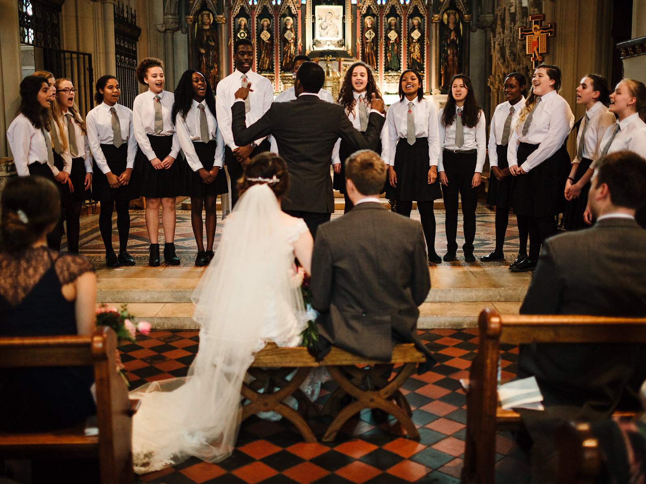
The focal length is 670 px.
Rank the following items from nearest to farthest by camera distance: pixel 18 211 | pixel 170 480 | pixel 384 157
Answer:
1. pixel 18 211
2. pixel 170 480
3. pixel 384 157

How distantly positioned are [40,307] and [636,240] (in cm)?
206

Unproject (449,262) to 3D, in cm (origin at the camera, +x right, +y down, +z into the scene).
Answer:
(108, 18, 582)

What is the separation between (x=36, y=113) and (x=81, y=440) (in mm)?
3462

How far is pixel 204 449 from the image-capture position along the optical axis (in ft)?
9.53

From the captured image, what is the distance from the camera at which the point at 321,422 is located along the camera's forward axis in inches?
127

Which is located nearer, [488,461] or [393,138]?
[488,461]

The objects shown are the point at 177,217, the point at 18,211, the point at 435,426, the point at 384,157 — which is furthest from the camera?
the point at 177,217

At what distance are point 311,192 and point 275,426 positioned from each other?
5.52ft

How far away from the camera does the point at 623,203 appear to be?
2390mm

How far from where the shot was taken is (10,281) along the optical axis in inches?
87.6

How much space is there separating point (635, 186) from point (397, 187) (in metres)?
3.32

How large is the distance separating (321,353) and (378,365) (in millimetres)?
284

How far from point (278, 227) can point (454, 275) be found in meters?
2.71

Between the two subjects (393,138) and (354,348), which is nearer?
(354,348)

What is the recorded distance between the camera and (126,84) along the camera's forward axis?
11.6 m

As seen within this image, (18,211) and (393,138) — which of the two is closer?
(18,211)

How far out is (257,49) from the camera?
14.9 meters

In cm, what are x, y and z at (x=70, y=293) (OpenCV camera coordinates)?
(-85, 17, 227)

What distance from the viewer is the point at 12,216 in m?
2.22

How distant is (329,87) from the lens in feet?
44.8

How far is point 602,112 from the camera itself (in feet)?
16.2

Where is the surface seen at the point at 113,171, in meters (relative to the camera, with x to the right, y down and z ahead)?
(-1.78, -0.60, 5.69)
